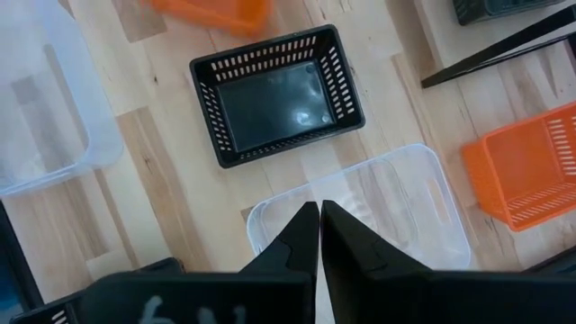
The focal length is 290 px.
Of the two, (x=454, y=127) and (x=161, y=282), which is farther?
(x=454, y=127)

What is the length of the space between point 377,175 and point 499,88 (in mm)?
202

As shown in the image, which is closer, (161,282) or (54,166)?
(161,282)

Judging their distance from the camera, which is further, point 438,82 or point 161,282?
point 438,82

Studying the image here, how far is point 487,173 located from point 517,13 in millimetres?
200

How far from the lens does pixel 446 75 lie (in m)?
0.331

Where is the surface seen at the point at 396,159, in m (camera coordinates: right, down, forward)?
(0.132, -0.004, 0.366)

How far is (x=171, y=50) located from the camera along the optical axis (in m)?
0.339

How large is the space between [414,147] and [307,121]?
140 millimetres

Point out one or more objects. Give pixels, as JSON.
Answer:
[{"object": "clear basket", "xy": [360, 211]}]

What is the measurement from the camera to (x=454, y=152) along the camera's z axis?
374mm

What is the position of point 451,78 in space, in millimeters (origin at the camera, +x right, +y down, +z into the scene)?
(201, -106, 365)

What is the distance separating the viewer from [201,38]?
1.124ft

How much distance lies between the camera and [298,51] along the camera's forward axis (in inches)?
12.82

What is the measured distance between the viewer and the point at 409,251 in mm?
366

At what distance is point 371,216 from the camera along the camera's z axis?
36.1 cm

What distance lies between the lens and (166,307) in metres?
0.037

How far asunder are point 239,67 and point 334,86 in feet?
0.356
